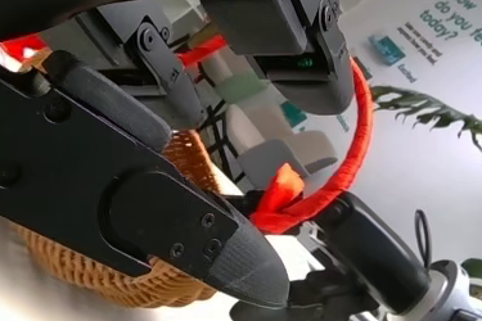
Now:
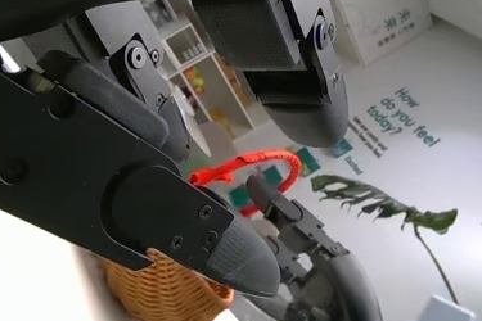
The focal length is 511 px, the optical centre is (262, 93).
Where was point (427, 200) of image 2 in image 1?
out of view
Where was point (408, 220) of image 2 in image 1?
[465, 128]
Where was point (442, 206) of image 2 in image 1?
out of view
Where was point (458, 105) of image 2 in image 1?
out of view
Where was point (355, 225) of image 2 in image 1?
[409, 135]
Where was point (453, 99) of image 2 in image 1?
out of view
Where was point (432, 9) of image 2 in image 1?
out of view
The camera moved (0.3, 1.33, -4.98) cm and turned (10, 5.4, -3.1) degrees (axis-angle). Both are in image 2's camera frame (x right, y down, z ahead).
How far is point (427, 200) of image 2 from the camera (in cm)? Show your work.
In image 1: out of view, so can't triangulate
Depth ≈ 309.0 cm
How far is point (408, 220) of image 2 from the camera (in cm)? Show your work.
In image 1: (465, 128)
Lens distortion: small
With the camera's turn undone = (465, 128) rotated by (-10, -5.4, 3.1) degrees = (411, 227)
Parallax in y = 227 − 220 = 7 px, too small to triangulate
Depth ≈ 204.2 cm
